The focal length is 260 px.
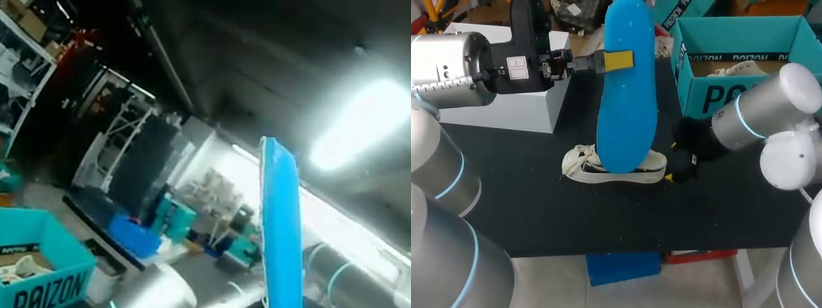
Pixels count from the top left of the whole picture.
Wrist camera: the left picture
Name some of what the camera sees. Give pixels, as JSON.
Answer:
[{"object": "insole", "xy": [279, 272]}]

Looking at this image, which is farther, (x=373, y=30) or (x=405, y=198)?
(x=405, y=198)

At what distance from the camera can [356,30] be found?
6.773 feet

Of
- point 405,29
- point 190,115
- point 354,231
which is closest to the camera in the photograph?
point 405,29

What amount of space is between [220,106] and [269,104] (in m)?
1.84

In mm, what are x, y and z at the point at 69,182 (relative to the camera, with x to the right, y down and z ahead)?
(-2582, 377, 4425)

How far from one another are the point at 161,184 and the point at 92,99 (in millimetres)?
3849

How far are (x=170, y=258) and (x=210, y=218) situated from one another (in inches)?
156.74

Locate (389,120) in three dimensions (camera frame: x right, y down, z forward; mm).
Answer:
(1546, -363, 1859)

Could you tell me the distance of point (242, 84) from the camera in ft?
15.04

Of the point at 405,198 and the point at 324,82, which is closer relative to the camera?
the point at 324,82

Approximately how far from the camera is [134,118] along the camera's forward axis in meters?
5.16

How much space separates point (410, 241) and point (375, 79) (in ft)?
14.37

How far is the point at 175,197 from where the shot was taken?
7.692 feet

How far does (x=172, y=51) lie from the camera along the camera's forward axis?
4.88m

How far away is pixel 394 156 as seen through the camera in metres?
3.05

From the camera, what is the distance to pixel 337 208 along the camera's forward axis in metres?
5.05

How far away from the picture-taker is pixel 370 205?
4736 millimetres
